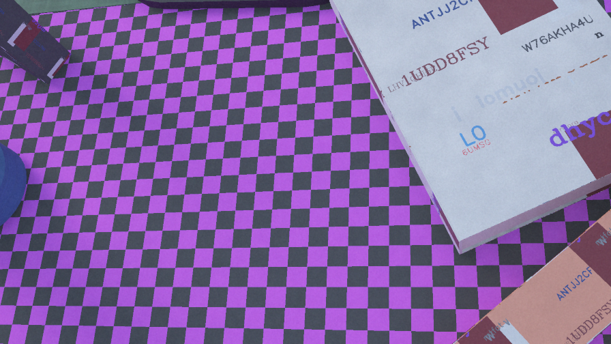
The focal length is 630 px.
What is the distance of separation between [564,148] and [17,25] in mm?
425

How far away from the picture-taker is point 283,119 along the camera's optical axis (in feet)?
1.618

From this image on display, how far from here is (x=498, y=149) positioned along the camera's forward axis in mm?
408

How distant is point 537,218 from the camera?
0.418 m

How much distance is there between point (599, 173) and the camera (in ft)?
1.270

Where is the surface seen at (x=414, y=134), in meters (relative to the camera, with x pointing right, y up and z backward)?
(0.074, 0.026, -0.426)

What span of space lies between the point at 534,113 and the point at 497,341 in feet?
0.489

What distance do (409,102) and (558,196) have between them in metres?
0.115

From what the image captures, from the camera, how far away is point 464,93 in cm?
42.8

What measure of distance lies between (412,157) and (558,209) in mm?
101

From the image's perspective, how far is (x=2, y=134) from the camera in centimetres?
55.5

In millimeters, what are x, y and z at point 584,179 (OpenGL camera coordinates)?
(172, -4, -388)

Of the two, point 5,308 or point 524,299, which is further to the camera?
point 5,308

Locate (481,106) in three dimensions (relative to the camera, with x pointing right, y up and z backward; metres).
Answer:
(0.118, 0.044, -0.421)

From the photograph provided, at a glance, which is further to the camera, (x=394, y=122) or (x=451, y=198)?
(x=394, y=122)

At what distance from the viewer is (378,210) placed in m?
0.447

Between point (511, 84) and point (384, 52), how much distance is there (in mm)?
91

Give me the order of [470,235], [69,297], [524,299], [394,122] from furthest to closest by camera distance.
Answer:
[69,297]
[394,122]
[470,235]
[524,299]

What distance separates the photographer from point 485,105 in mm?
421

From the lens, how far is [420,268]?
0.425 meters

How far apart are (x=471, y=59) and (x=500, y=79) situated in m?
0.025

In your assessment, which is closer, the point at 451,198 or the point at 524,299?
the point at 524,299

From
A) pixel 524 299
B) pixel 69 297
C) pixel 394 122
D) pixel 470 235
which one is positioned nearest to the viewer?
pixel 524 299
